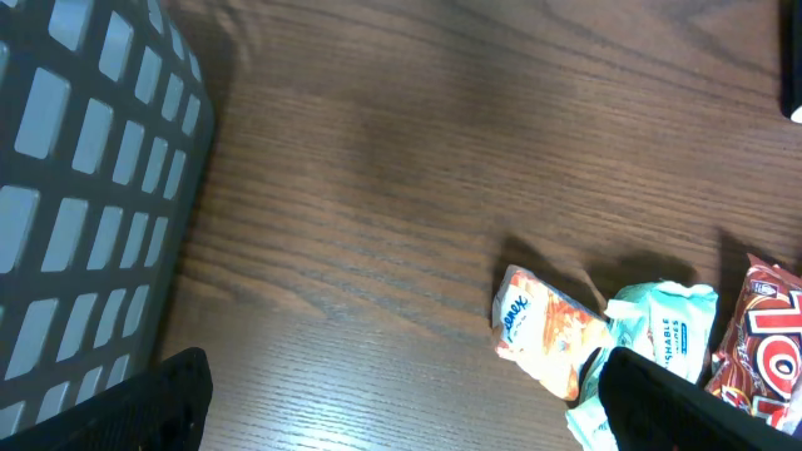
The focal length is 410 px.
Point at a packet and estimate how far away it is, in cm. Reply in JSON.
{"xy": [661, 312], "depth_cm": 22.3}
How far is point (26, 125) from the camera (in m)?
0.120
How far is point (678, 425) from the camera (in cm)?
6.8
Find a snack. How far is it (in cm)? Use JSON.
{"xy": [549, 332], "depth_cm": 22.0}
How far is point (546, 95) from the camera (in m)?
0.277
